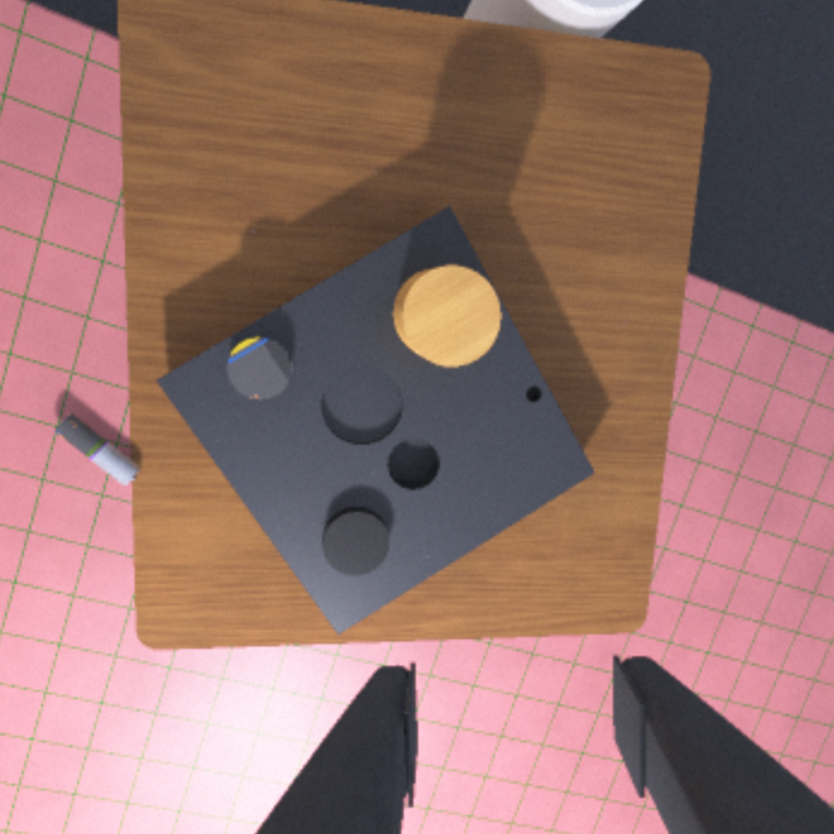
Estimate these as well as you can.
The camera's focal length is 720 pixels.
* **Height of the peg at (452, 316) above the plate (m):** 0.050
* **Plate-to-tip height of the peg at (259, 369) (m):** 0.013
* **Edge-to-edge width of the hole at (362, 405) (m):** 0.048
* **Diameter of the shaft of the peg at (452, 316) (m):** 0.052
